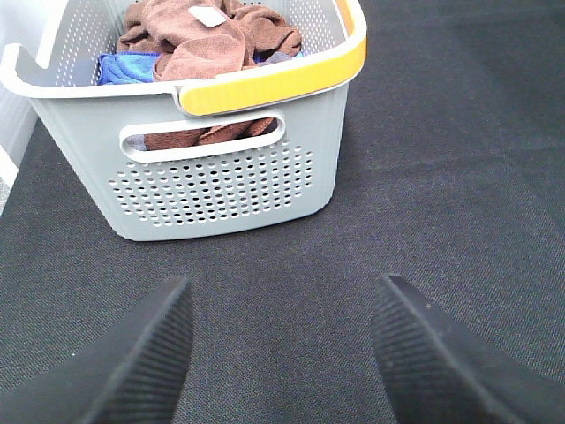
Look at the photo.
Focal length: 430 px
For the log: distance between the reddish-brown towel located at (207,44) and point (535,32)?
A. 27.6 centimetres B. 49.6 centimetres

B.

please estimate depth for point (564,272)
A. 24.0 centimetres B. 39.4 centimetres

B.

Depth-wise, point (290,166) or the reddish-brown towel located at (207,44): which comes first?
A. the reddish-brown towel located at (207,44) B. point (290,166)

B.

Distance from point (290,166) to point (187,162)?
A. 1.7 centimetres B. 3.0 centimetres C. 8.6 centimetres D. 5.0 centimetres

C.

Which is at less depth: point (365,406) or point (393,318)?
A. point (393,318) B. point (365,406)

A.

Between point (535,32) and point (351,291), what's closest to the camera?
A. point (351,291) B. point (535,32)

A.

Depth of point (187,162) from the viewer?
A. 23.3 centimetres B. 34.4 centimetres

B.

